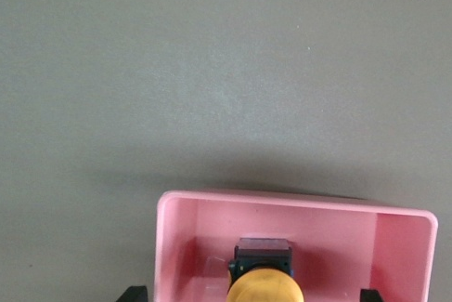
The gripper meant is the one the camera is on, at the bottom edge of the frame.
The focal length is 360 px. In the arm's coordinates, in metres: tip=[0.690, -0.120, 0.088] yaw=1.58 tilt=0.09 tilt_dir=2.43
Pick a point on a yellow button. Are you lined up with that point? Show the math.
Yellow button: at (264, 299)
Spot straight below the gripper: (257, 288)
Error right in the image: about 0.004 m
Error up in the image: about -0.005 m
Image right, in the arm's axes = (cos(yaw), sin(yaw)) = (cos(1.58), sin(1.58)) = (-0.009, 1.000)
Image up, in the arm's axes = (-sin(yaw), cos(yaw)) = (-1.000, -0.009)
Move = error right * image right + error up * image up = 0.004 * (-0.009, 1.000) + (-0.005) * (-1.000, -0.009) = (0.005, 0.004) m
New position = tip + move = (0.690, -0.120) + (0.005, 0.004) = (0.695, -0.116) m
Distance to move = sqrt(0.005^2 + 0.004^2) = 0.006 m
Lined up (within 0.02 m)? 0.006 < 0.02, so yes
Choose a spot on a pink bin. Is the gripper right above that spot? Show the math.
Pink bin: at (354, 244)
Spot straight below the gripper: (257, 288)
Error right in the image: about 0.070 m
Error up in the image: about -0.001 m
Image right, in the arm's axes = (cos(yaw), sin(yaw)) = (cos(1.58), sin(1.58)) = (-0.009, 1.000)
Image up, in the arm's axes = (-sin(yaw), cos(yaw)) = (-1.000, -0.009)
Move = error right * image right + error up * image up = 0.070 * (-0.009, 1.000) + (-0.001) * (-1.000, -0.009) = (0.000, 0.070) m
New position = tip + move = (0.690, -0.120) + (0.000, 0.070) = (0.690, -0.050) m
Distance to move = sqrt(0.000^2 + 0.070^2) = 0.070 m
Lined up (within 0.02 m)? 0.070 >= 0.02, so no
